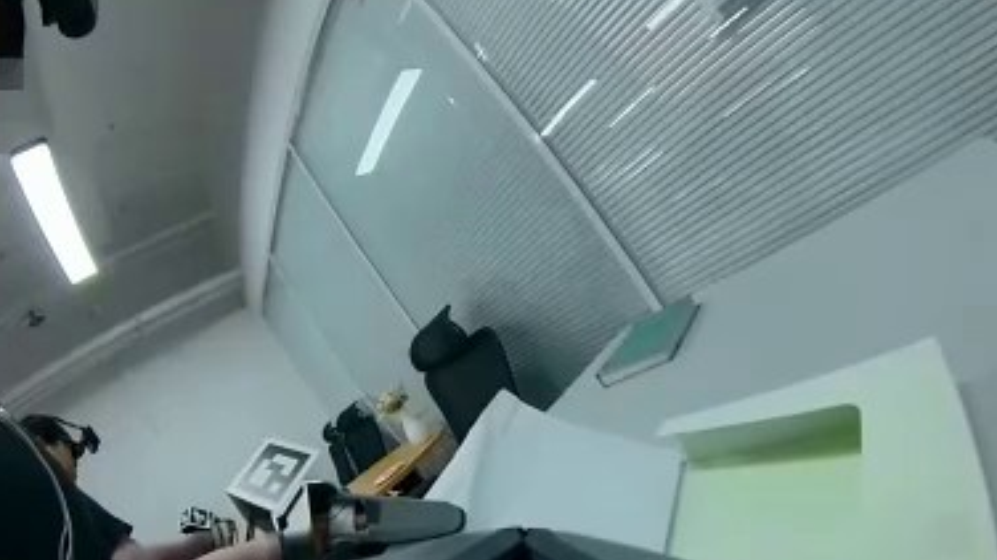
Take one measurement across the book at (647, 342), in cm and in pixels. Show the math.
Physical span ≈ 20.5 cm
Edge pixels: (603, 364), (690, 321)
Span in the image = √((690 − 603)² + (364 − 321)²) = 97 px
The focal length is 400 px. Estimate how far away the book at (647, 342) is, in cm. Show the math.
Distance = focal length × physical span ÷ span in the image = 400 × 20.5 ÷ 97 = 84.5 cm
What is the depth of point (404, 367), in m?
2.18
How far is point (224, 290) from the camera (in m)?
3.22
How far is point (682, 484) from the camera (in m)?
0.37
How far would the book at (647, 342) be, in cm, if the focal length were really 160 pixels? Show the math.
Distance = focal length × physical span ÷ span in the image = 160 × 20.5 ÷ 97 = 33.8 cm
